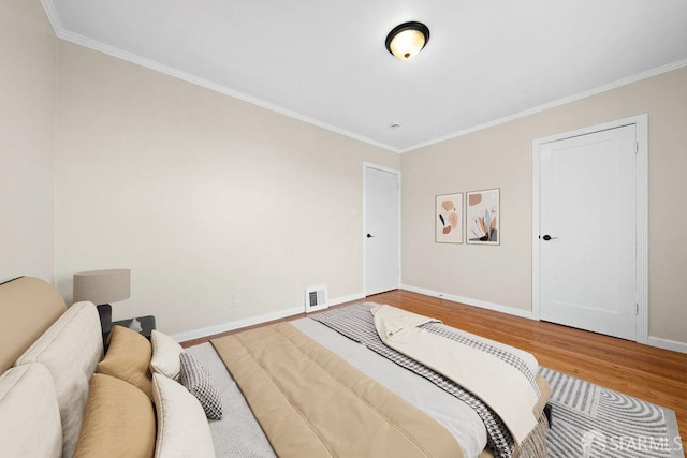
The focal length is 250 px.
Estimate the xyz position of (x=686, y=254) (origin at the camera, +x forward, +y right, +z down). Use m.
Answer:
(2.34, 3.15, 0.24)

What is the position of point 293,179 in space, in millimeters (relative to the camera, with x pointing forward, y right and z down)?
(3334, -655, -648)

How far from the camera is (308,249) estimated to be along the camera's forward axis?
11.5 ft

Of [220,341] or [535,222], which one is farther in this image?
[535,222]

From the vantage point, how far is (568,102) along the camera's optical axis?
2961 millimetres

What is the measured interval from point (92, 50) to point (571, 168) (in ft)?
16.0

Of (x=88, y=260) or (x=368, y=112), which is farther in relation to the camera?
(x=368, y=112)

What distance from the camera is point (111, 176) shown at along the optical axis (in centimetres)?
217

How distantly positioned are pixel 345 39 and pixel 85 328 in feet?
7.98

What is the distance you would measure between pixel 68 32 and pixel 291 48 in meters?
1.72

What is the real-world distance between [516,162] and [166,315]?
14.5 feet

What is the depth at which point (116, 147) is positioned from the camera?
2.19 meters

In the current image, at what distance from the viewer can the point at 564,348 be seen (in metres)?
2.48

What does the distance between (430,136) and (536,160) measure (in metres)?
1.52

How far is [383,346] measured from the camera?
1.49 meters

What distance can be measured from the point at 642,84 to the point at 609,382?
2846mm

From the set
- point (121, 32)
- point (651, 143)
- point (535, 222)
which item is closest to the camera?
point (121, 32)

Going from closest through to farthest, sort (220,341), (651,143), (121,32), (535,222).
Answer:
(220,341), (121,32), (651,143), (535,222)

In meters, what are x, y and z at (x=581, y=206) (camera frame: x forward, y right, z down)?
(2.90, 2.71, -0.26)

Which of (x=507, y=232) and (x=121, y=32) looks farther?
(x=507, y=232)

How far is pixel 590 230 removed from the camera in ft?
9.32

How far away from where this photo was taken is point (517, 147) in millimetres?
3352

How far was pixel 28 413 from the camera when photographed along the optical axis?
1.79 feet
